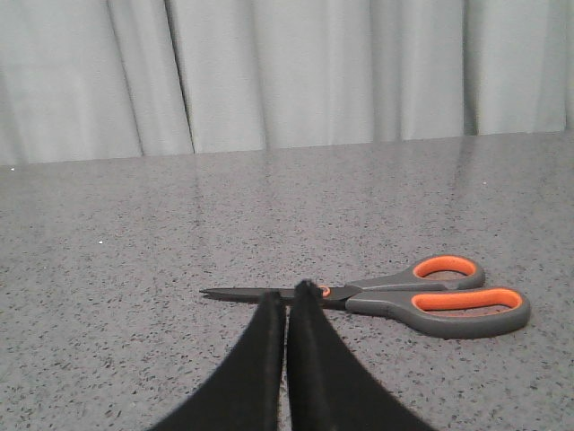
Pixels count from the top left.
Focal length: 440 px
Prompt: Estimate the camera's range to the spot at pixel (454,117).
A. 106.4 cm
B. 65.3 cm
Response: B

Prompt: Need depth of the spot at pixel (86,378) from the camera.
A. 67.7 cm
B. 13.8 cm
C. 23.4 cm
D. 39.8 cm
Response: C

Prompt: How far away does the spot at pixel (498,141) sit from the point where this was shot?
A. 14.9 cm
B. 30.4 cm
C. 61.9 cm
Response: C

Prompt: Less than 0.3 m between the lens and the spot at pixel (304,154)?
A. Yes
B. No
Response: B

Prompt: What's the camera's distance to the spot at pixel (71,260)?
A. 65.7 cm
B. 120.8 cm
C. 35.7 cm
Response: C

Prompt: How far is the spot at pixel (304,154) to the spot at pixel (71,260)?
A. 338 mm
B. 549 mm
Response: A

